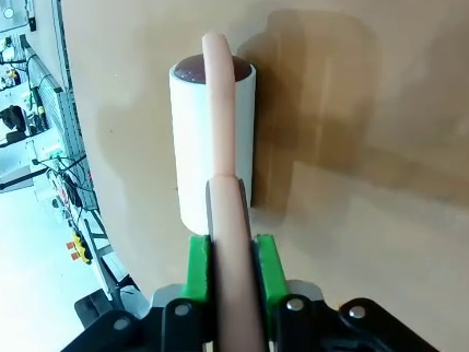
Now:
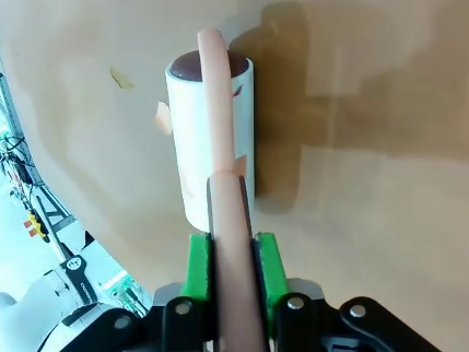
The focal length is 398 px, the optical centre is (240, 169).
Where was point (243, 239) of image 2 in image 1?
moved
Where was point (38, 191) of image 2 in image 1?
[88, 215]
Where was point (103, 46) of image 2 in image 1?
[336, 273]
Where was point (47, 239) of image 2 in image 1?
[90, 263]
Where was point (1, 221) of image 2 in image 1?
[38, 224]
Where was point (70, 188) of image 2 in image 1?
hidden
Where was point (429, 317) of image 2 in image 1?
out of view
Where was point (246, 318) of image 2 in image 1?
moved
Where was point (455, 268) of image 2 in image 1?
out of view
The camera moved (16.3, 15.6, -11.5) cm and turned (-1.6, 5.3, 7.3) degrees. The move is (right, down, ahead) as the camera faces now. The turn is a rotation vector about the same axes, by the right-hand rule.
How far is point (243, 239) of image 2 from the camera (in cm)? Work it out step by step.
Match in image 1: it moved, so can't triangulate
Depth by eye ≈ 14.9 cm
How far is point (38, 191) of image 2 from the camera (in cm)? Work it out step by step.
Match in image 1: (88, 215)
Lens distortion: too large to triangulate
Depth by eye ≈ 185.1 cm
